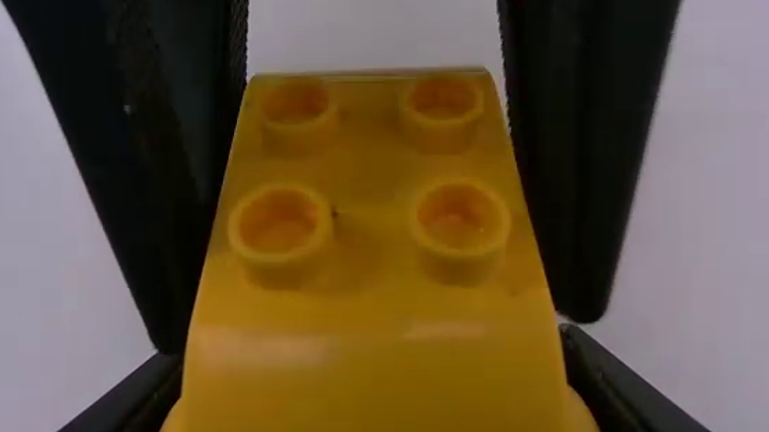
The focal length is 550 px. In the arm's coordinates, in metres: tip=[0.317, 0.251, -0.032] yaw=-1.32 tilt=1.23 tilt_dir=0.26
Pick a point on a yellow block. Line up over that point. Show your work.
Yellow block: at (374, 345)
Going straight down, the gripper lands at: (378, 360)
Offset right in the image ≈ 0.000 m
Offset up in the image ≈ -0.017 m (measured in the arm's xy plane; from this camera angle, the point appears above the landing spot)
Image right, in the arm's axes = (cos(yaw), sin(yaw)) = (cos(-1.32), sin(-1.32)) = (0.248, -0.969)
Image up, in the arm's axes = (-sin(yaw), cos(yaw)) = (0.969, 0.248)
Move = offset right × image right + offset up × image up = 0.000 × (0.248, -0.969) + (-0.017) × (0.969, 0.248) = (-0.016, -0.004) m
Goal = tip + move = (0.317, 0.251) + (-0.016, -0.004) = (0.301, 0.247) m
Distance to move = √((-0.016)² + (-0.004)²) = 0.016 m
Lined up to begin with (within 0.02 m)? 0.016 < 0.02, so yes
